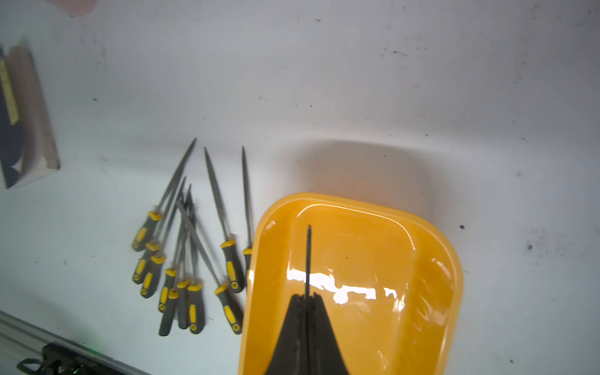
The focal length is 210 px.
What's the z-distance of the point at <546, 287> from the camera in centimetres? 19.2 cm from the camera.
What's the z-distance of the point at <544, 206> from the camera in centimetres? 18.7 cm from the camera.
What's the z-distance of the point at <378, 258> from the camera in centimetres? 22.3 cm from the camera.
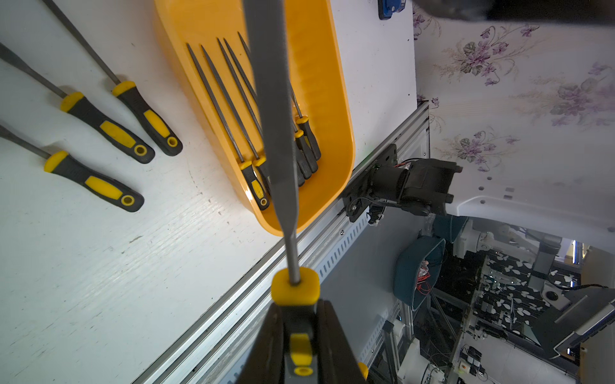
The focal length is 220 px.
What's the z-distance of the point at <391, 310> from the camera in centimetres? 67.6 cm from the camera.
What's the z-distance of the point at <373, 331> from the camera in centimetres? 61.0 cm from the camera.
What's the z-distance of the point at <105, 256> from the camera in centimetres? 18.4 cm from the camera.
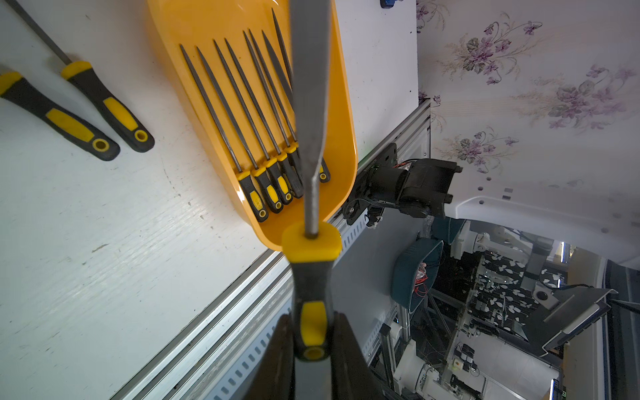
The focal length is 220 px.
What's the z-distance of the point at <243, 228> from the camera in centimetres? 26.9 cm from the camera.
What's the z-distance of the point at <261, 111> from the camera in centimetres? 24.6 cm from the camera.
What's the z-distance of the point at <405, 365> from the camera in centimetres? 81.9 cm from the camera.
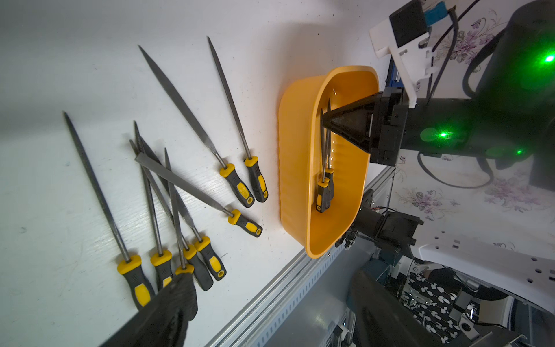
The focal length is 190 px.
What's the z-distance of the point at <59, 256> from the camera in centimetres? 14.0 cm from the camera.
What's the z-distance of the point at <257, 253> from the camera in centimetres? 29.6 cm from the camera.
What's the z-distance of the point at <79, 211> from the camera in centimetres? 14.1 cm from the camera.
